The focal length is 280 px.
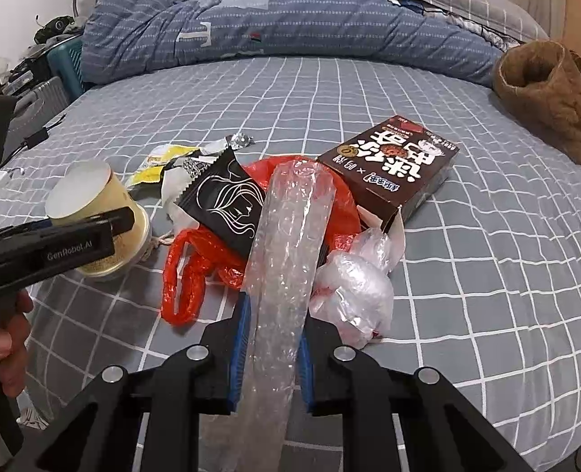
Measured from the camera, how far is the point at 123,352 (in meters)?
0.168

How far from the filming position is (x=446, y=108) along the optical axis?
0.468 metres

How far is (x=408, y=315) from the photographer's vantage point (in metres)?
0.185

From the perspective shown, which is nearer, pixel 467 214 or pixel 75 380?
pixel 75 380

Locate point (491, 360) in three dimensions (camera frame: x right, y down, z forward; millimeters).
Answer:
(150, 91, 149)

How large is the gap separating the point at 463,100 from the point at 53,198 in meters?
0.762

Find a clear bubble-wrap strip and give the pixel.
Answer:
[289,228]

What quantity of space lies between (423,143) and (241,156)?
0.706 ft

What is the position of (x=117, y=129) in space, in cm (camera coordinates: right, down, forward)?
(-33.8, -21.2, 44.0)

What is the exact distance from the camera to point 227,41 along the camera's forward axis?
2.210 ft

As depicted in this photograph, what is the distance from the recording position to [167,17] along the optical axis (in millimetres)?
644

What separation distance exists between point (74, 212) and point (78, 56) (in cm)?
106.3

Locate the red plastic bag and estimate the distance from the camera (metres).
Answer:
(186, 273), 0.211 metres

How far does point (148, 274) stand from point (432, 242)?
0.257 metres

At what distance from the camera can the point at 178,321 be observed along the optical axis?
17.7 centimetres

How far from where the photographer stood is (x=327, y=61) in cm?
67.7

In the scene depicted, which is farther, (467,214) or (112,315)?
(467,214)

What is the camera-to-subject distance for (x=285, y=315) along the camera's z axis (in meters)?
0.104
